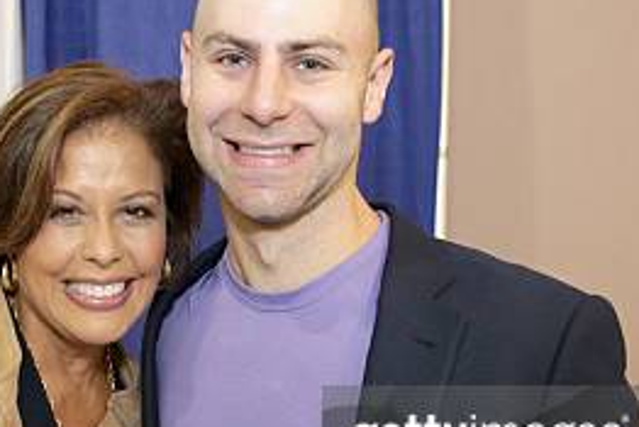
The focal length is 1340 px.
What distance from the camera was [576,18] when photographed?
2932 mm

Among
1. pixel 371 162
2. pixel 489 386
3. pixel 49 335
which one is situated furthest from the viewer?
pixel 371 162

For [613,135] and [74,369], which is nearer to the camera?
[74,369]

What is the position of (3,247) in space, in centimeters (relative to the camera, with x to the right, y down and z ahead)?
(-41, 4, 172)

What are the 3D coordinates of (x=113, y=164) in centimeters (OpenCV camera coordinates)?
(-27, -6, 173)

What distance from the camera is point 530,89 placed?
9.57ft

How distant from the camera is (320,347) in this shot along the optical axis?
1.63m

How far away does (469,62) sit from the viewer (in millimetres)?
2909

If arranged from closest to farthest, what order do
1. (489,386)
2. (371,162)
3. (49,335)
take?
(489,386)
(49,335)
(371,162)

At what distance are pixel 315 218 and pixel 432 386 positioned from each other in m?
0.27

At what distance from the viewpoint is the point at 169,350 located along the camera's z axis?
1786mm

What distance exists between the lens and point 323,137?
1.61 metres

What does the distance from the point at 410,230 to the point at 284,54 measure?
0.27m

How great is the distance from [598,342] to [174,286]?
0.62 metres

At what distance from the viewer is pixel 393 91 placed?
9.30ft

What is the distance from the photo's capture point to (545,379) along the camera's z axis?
1.50 metres

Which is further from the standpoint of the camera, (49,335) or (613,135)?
(613,135)

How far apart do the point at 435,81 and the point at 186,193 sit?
1.03 meters

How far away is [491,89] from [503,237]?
32cm

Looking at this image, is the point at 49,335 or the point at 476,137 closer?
the point at 49,335

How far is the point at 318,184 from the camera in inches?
63.9

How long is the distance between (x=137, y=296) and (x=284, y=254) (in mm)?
231

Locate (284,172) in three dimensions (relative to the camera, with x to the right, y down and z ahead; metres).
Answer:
(-0.04, -0.05, 1.60)
